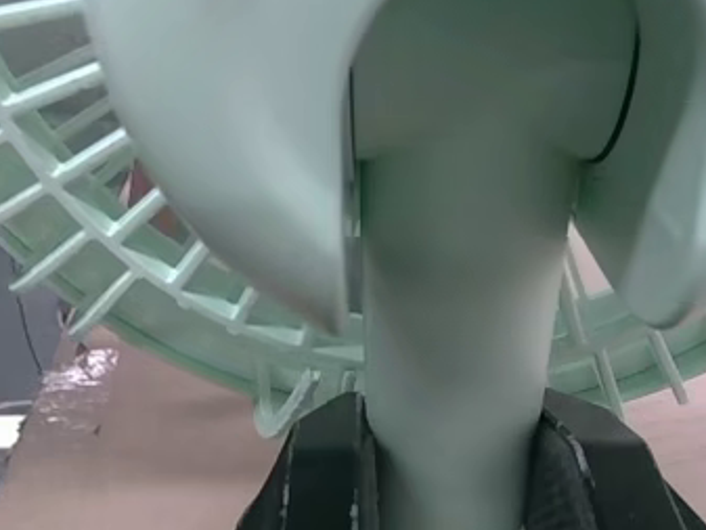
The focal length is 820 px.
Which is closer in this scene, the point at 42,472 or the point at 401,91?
the point at 401,91

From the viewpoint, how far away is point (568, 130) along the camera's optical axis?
6.3 cm

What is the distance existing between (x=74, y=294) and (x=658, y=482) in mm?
70

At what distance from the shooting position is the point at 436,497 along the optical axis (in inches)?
3.21

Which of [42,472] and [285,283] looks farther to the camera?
[42,472]

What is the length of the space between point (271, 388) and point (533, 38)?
68 mm

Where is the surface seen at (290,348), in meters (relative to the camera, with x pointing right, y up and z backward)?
(-0.008, -0.011, -0.108)

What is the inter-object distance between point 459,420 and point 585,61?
0.034 m

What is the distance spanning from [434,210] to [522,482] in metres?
0.034

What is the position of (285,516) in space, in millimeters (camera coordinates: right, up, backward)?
(-6, -21, -66)

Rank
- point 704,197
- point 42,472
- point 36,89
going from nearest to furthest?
point 704,197 < point 36,89 < point 42,472

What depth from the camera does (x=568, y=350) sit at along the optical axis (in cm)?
10.6

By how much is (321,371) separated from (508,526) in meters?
0.034

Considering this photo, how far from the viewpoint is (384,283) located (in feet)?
0.235

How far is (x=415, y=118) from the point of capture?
0.203 ft

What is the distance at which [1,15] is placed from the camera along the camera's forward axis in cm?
8.7

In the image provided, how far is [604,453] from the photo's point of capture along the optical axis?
70mm

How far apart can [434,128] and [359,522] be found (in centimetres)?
3.1

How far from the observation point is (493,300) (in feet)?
0.231

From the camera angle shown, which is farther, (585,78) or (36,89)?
(36,89)

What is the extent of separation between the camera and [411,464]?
0.080m

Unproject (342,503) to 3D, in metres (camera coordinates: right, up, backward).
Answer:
(-0.001, -0.020, -0.066)

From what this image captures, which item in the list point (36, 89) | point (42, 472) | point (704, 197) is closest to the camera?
point (704, 197)
